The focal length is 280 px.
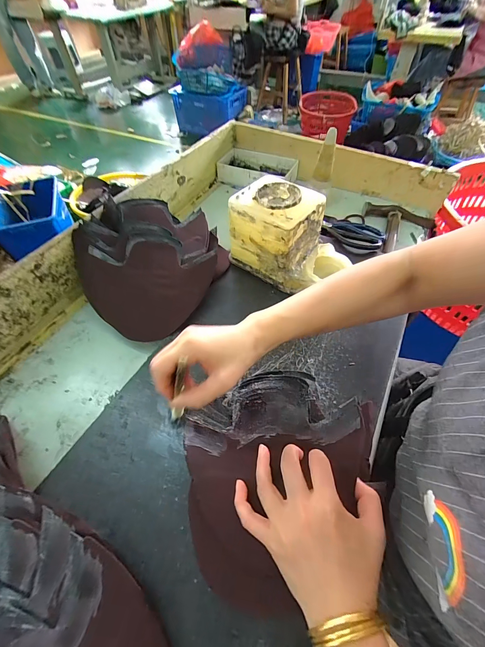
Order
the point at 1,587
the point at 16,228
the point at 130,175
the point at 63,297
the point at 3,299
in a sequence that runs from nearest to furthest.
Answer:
the point at 1,587 < the point at 3,299 < the point at 63,297 < the point at 16,228 < the point at 130,175

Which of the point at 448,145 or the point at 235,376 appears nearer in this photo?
the point at 235,376

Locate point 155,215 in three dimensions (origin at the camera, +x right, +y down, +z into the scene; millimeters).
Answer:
(-151, -187, 485)

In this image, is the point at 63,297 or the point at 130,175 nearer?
the point at 63,297

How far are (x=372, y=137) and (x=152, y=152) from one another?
171.6 centimetres

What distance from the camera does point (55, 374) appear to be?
411 mm

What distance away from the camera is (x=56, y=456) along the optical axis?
1.127 feet

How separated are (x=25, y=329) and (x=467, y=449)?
547 mm

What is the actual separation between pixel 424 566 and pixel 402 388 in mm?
271

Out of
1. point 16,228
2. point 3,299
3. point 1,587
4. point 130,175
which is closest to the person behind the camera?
point 1,587

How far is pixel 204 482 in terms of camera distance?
0.289 meters

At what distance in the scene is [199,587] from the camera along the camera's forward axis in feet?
0.820

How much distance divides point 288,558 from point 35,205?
1635 mm

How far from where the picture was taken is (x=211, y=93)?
221.3cm

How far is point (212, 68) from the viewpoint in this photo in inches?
86.29

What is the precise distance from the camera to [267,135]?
0.685m

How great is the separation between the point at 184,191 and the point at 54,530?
2.057ft

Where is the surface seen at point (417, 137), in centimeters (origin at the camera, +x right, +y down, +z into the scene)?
(120.3, -128.1, 192.1)

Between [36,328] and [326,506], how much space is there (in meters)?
0.488

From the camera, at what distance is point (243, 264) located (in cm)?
48.3

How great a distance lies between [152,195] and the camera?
56.2 cm

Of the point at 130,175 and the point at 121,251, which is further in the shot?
the point at 130,175

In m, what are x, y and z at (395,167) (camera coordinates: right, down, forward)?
(0.333, -0.339, 0.608)
